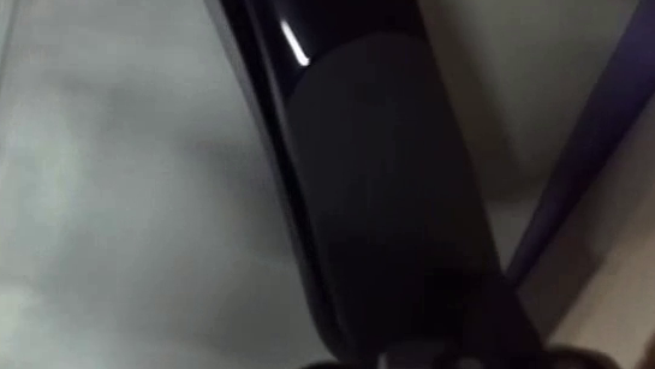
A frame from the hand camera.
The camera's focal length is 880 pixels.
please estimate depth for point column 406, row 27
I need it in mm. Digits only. 170
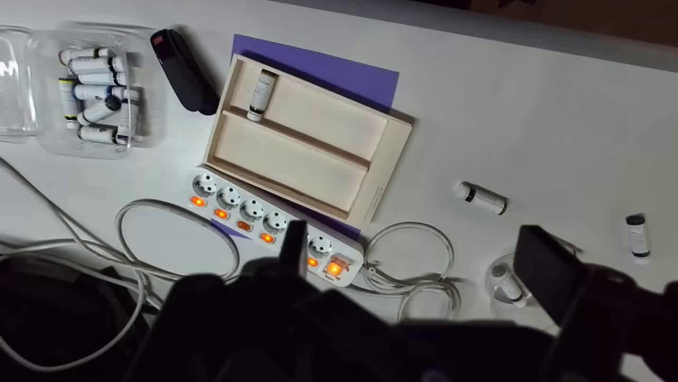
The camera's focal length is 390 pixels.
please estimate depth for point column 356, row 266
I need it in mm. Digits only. 644
